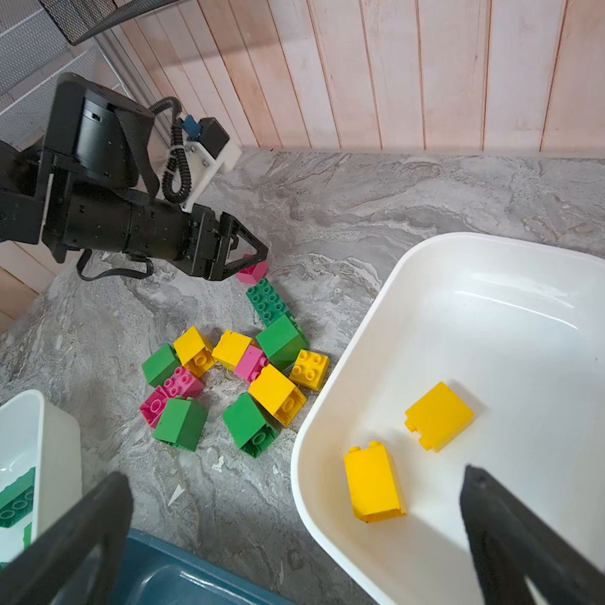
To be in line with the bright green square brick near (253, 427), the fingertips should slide 3.2 cm to the left.
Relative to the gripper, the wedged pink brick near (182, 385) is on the left.
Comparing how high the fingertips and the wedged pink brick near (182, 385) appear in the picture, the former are lower.
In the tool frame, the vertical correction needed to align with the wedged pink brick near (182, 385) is 16.3 cm down.
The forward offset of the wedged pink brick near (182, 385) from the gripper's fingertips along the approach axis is 23.2 cm.
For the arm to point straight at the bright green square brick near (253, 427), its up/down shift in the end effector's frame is 14.4 cm down.
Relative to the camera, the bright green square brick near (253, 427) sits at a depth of 29.9 cm.
